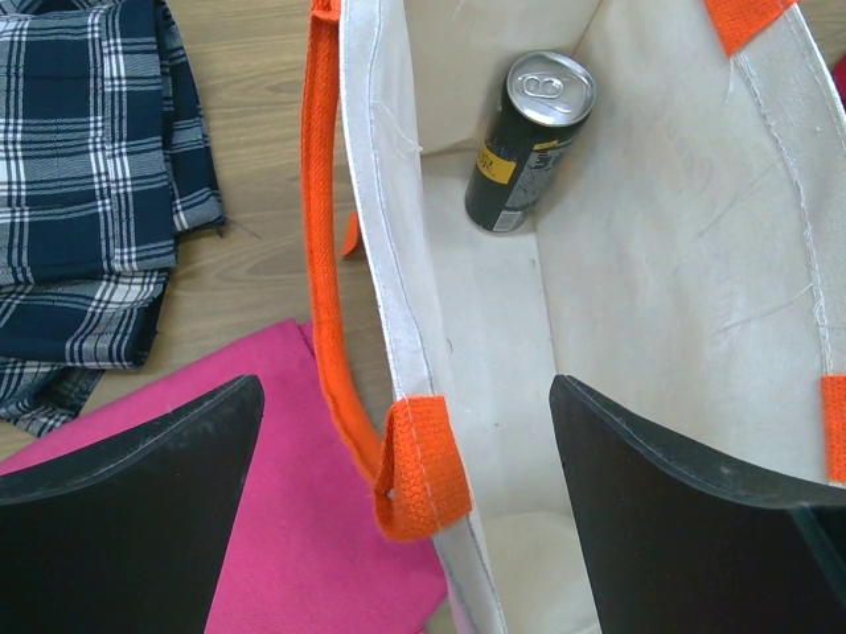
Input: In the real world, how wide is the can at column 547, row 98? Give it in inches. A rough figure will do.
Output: 2 in
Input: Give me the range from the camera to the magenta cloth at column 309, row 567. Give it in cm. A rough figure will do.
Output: 34 cm
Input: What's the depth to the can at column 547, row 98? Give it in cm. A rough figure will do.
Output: 31 cm
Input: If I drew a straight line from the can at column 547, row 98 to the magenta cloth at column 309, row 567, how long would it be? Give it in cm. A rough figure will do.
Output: 33 cm
